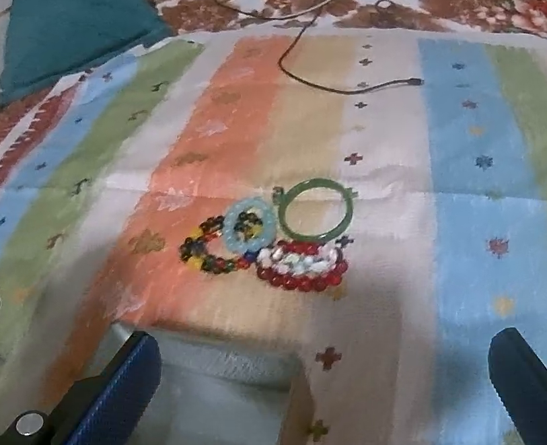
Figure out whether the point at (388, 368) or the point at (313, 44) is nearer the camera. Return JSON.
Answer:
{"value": "point at (388, 368)"}
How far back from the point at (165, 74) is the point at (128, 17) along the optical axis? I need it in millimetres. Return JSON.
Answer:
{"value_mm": 136}
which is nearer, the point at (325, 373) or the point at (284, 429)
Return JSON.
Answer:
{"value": "point at (284, 429)"}
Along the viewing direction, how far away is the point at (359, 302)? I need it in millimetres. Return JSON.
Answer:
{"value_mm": 324}
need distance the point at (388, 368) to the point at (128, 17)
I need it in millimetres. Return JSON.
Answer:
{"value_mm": 875}
